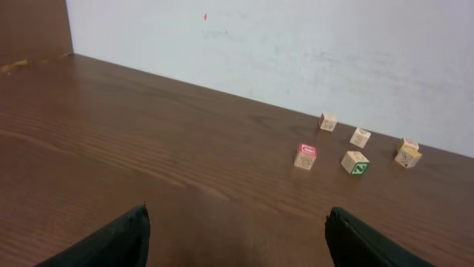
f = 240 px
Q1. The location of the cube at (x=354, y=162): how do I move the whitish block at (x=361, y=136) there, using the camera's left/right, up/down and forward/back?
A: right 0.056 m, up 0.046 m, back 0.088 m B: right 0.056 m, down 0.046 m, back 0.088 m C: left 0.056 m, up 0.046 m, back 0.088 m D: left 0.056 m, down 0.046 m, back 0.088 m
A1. D: left 0.056 m, down 0.046 m, back 0.088 m

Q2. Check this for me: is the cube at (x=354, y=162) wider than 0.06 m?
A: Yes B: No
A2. B: No

